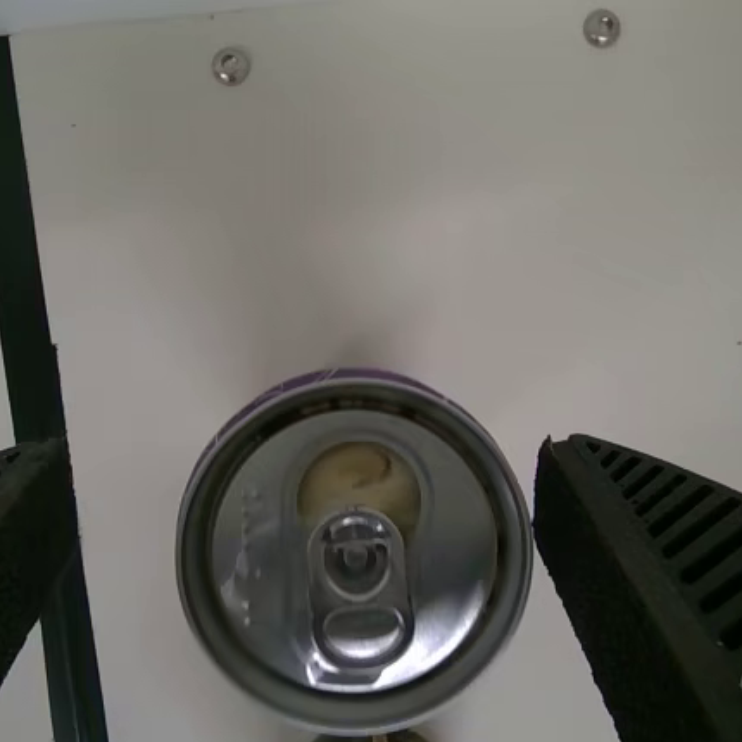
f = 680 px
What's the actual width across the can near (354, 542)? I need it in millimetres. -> roughly 55 millimetres
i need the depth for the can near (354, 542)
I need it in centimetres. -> roughly 10.4 centimetres
